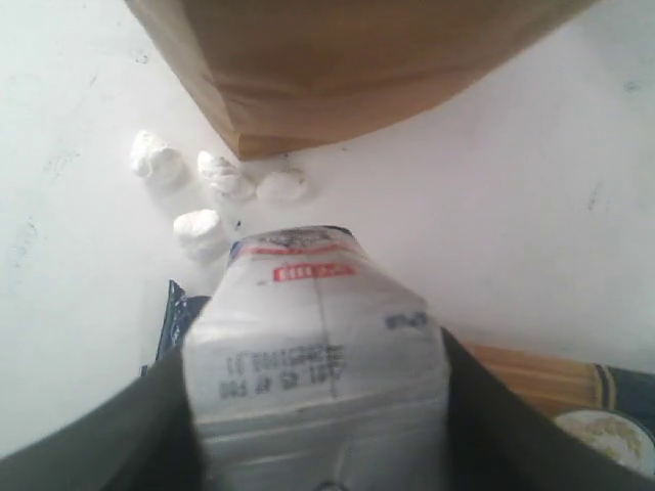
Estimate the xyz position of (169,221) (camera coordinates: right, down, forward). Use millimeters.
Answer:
(-79, -1, 253)

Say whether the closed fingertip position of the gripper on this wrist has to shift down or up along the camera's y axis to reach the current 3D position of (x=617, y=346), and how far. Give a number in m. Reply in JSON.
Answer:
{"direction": "down", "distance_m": 0.036}

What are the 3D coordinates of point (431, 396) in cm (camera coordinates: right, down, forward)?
(1.7, 2.8, 8.2)

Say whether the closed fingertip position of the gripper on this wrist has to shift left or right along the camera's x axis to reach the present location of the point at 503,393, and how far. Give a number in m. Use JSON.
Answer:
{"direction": "right", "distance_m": 0.031}

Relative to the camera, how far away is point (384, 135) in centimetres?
26.8

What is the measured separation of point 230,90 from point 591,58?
0.235 metres

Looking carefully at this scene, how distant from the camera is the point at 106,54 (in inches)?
9.91

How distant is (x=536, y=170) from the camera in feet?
0.910

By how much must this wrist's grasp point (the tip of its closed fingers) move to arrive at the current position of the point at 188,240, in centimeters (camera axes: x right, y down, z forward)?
(-6.8, -2.3, 13.3)

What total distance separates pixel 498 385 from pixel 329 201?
0.180 m

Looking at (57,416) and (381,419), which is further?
(57,416)

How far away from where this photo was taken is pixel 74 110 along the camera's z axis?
0.817 feet

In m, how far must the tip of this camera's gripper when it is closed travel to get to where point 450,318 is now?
0.165

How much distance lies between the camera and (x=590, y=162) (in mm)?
281

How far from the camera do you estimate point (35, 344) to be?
24.3cm

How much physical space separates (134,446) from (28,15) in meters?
0.253

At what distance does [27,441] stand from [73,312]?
63 millimetres

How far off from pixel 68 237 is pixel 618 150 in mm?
294

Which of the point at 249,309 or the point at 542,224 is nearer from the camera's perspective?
the point at 249,309

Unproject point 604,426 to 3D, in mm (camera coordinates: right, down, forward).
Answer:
(123, 90, 225)

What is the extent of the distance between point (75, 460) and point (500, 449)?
0.183ft

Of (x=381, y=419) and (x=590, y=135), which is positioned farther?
(x=590, y=135)

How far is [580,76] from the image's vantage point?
0.921 ft

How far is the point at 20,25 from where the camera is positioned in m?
0.247

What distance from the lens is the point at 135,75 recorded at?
0.253 m
